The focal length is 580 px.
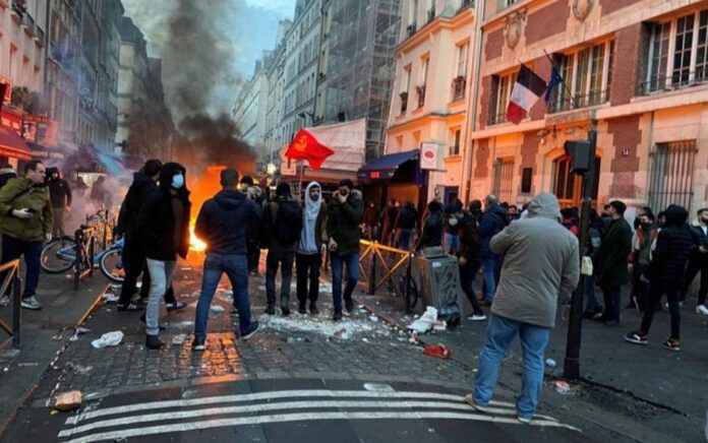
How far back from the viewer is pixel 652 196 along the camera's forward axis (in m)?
11.7

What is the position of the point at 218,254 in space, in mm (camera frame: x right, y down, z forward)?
(-1356, 330, 5812)

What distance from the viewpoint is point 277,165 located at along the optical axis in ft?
166

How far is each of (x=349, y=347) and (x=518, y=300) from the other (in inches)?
94.4

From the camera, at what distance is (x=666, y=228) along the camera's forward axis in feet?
23.2

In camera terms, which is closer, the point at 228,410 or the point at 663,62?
the point at 228,410

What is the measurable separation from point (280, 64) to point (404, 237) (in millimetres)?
46134

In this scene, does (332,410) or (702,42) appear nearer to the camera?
(332,410)

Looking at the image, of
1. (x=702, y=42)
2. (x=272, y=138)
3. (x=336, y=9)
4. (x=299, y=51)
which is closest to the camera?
(x=702, y=42)

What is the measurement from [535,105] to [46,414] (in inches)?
553

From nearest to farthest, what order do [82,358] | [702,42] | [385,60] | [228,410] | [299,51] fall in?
[228,410] → [82,358] → [702,42] → [385,60] → [299,51]

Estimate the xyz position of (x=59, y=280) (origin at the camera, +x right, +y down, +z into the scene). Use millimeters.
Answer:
(-4592, 928, 9078)

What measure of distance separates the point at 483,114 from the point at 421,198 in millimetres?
4436

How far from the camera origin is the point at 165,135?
54031 mm

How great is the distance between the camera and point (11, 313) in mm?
6430

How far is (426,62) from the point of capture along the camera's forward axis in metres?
21.8

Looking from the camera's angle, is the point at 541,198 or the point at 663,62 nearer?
the point at 541,198

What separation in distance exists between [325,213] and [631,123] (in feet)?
25.8

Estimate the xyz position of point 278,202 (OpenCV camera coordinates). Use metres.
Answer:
(-0.97, -0.24, 7.48)

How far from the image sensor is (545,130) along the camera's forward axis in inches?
580

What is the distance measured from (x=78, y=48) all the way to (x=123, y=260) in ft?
89.2

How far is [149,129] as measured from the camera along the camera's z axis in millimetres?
54156

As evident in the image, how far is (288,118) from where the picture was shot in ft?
164
